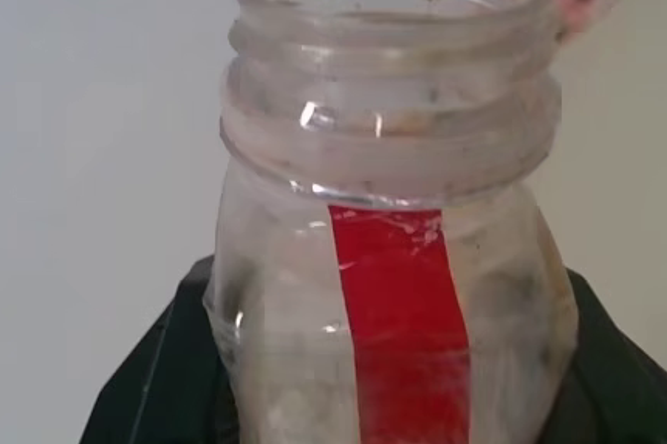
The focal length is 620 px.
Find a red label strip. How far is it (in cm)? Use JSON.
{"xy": [401, 302], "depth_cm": 6.6}
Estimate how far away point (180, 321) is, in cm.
7.2
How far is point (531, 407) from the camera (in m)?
0.07
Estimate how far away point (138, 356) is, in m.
0.07
